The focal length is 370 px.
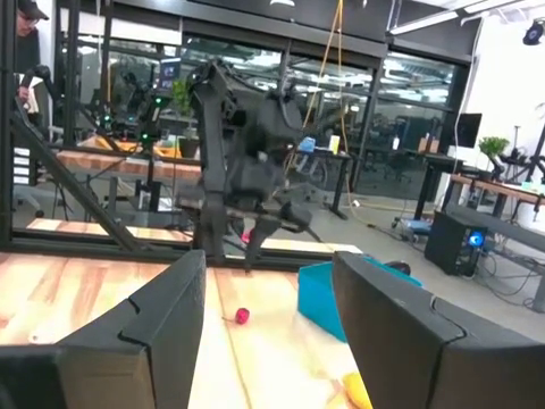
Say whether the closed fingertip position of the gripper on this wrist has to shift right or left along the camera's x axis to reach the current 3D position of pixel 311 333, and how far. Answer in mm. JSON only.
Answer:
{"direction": "right", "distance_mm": 54}

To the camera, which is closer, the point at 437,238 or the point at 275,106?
the point at 275,106

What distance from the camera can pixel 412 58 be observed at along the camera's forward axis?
16.236 ft

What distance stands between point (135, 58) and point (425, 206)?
13.035ft

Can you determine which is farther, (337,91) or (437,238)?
(337,91)

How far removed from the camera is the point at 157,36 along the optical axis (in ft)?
13.235

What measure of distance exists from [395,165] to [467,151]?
1.465 metres

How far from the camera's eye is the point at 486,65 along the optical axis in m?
5.041

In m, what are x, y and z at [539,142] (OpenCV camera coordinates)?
(3.048, -0.709, 4.438)

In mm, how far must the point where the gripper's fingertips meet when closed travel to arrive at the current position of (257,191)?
367

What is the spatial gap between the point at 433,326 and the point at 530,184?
4027 millimetres

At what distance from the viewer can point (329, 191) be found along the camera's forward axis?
5.182m

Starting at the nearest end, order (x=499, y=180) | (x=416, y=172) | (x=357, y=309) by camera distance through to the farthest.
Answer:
(x=357, y=309), (x=499, y=180), (x=416, y=172)

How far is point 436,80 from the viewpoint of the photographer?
5089mm

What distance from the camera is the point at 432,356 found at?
65mm

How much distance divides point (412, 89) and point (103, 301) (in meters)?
5.261

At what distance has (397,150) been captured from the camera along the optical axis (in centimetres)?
516.6

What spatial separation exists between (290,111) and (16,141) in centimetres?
44.4

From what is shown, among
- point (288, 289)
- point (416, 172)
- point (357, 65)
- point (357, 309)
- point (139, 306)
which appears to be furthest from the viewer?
point (416, 172)

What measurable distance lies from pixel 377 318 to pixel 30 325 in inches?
19.18

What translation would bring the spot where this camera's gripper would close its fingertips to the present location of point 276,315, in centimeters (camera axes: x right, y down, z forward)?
(0.4, 15.1, 45.8)

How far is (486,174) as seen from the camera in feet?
11.797

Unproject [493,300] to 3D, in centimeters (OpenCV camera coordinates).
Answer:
(177.4, 77.4, 310.5)

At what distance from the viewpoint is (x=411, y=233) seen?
4.390 m

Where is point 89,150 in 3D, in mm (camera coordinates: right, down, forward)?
(-888, -261, 1711)

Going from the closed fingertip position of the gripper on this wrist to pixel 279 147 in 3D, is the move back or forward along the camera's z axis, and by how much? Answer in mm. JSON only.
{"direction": "forward", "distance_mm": 378}
